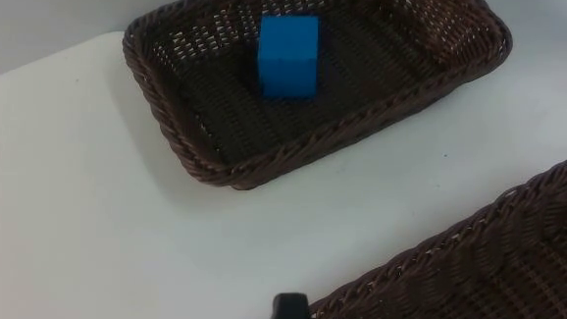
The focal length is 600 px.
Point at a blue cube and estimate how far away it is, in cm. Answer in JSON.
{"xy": [287, 57], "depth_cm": 49.2}
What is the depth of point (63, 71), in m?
0.591
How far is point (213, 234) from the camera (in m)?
0.490
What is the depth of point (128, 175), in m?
0.524
